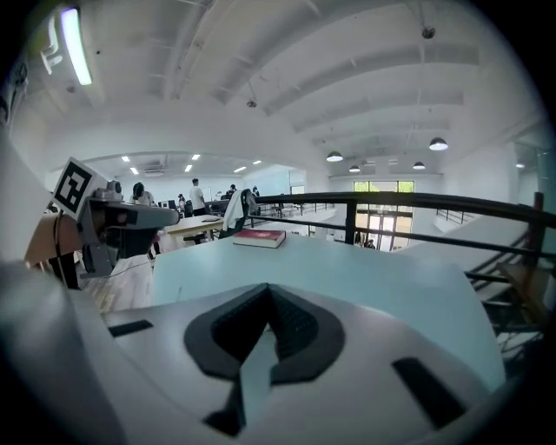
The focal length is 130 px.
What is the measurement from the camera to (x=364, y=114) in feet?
9.590

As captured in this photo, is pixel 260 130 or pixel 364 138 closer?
pixel 260 130

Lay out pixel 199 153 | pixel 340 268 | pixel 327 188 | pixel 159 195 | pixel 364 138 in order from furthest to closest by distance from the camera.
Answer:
pixel 327 188 → pixel 159 195 → pixel 364 138 → pixel 199 153 → pixel 340 268

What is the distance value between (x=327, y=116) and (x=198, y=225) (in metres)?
4.978

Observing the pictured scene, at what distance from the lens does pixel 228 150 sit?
3054mm

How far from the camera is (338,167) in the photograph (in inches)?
238.23

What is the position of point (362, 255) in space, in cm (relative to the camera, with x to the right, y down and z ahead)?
(39.8, 15.1, 49.4)

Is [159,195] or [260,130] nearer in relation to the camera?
[260,130]

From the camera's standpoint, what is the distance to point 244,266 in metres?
0.494

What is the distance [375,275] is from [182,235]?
5.379 ft

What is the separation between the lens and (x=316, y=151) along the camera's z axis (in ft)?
18.447

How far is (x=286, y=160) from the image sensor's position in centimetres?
445.9

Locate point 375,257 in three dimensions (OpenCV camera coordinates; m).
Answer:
(0.444, 0.155, 0.461)

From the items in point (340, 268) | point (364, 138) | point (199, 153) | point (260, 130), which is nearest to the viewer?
point (340, 268)

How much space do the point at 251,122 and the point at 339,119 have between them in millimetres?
2916

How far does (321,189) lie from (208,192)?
5.443 metres

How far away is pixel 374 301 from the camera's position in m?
0.251

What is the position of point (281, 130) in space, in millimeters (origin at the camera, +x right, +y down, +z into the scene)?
(341, -3185, 4065)

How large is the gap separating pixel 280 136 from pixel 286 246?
460.7cm

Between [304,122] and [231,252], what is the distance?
532.1cm

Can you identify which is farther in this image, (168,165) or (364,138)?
(168,165)

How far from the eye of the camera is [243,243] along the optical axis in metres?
0.726

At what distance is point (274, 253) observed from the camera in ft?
1.960
